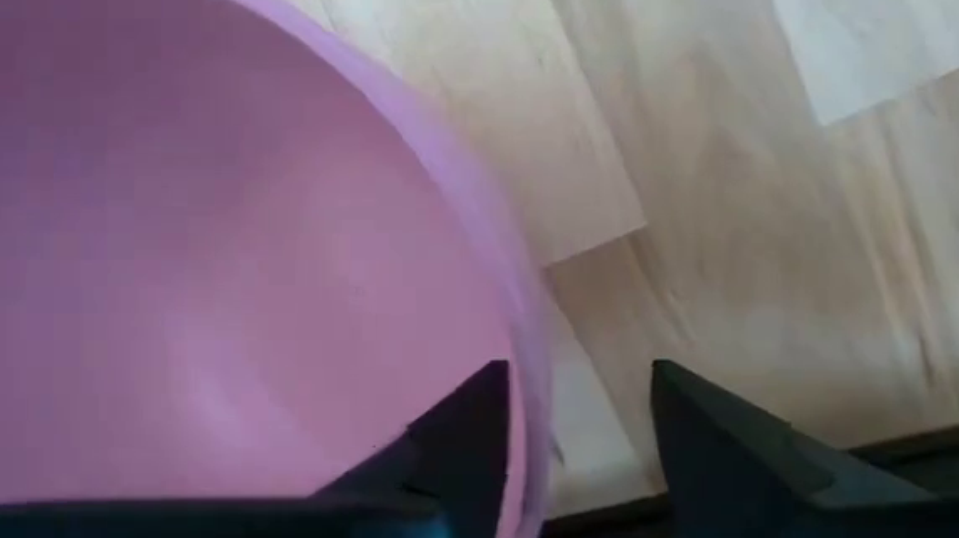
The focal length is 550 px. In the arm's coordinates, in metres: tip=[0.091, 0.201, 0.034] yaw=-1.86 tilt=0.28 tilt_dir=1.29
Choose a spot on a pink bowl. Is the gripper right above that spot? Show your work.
Pink bowl: pixel (217, 279)
Going straight down, the gripper lands at: (620, 300)
Error right in the image: about -0.106 m
Error up in the image: about 0.006 m
Image right, in the arm's axes = (cos(yaw), sin(yaw)) = (cos(-1.86), sin(-1.86)) = (-0.285, -0.958)
Image up, in the arm's axes = (-sin(yaw), cos(yaw)) = (0.958, -0.285)
Move = error right * image right + error up * image up = -0.106 * (-0.285, -0.958) + 0.006 * (0.958, -0.285) = (0.036, 0.100) m
New position = tip + move = (0.091, 0.201) + (0.036, 0.100) = (0.127, 0.301) m
Distance to move = sqrt(0.036^2 + 0.100^2) = 0.106 m
Lined up (within 0.02 m)? 0.106 >= 0.02, so no
